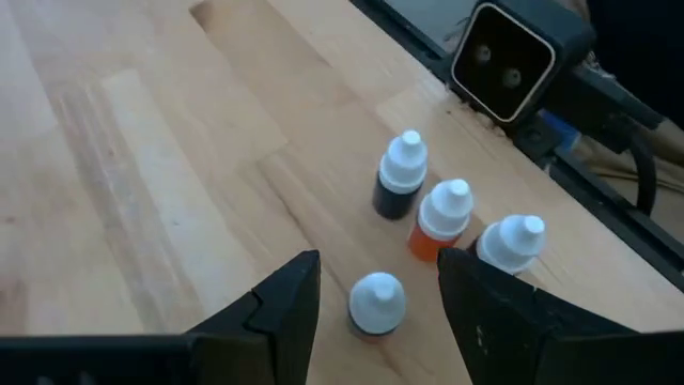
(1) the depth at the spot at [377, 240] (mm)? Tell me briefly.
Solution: Looks like 150 mm.
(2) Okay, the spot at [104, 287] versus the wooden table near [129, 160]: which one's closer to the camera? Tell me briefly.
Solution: The spot at [104, 287] is closer.
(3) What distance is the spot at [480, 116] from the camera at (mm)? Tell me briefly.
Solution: Looks like 179 mm.
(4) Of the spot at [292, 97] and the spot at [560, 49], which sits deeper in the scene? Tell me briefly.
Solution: The spot at [292, 97], it's more distant.
